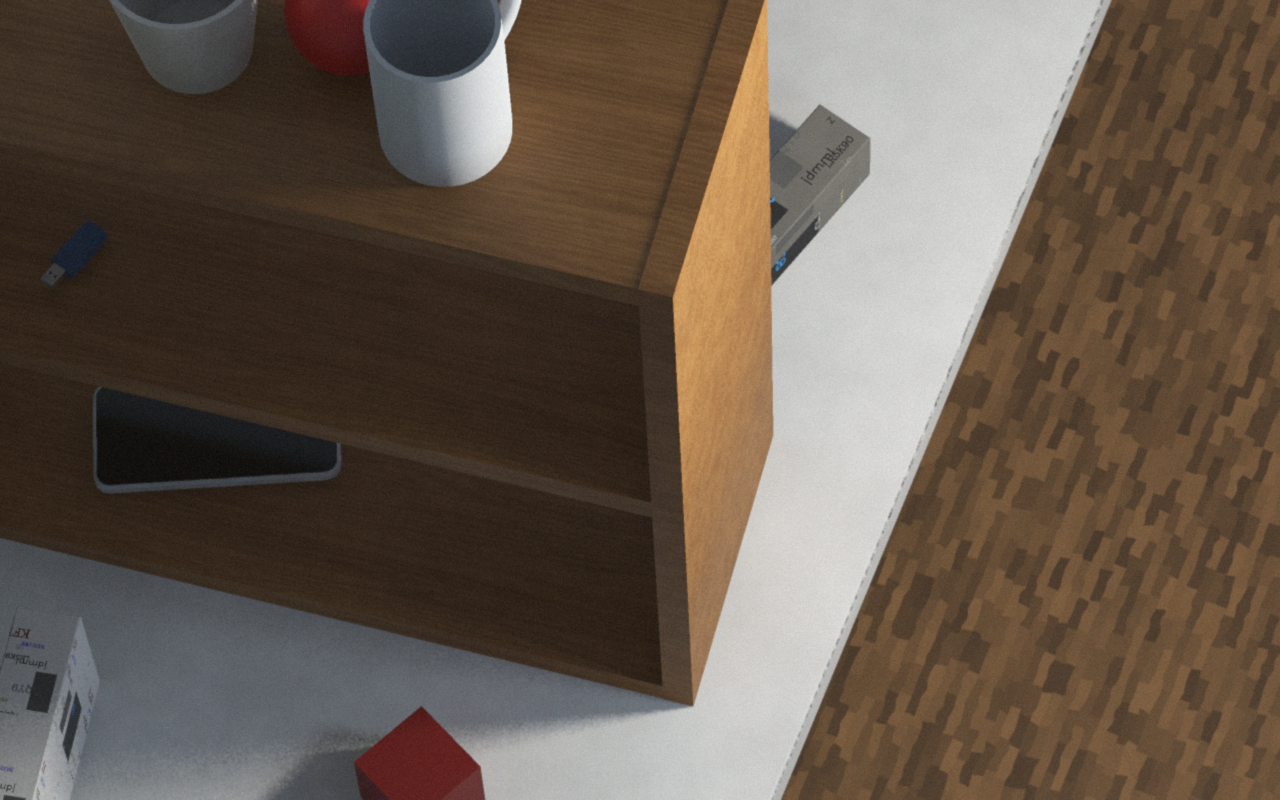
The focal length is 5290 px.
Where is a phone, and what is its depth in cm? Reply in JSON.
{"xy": [196, 448], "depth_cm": 305.5}
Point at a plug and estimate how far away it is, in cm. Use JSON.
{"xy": [74, 254], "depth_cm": 284.1}
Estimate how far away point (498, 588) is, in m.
3.02
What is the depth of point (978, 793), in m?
3.84
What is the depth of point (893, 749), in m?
3.86
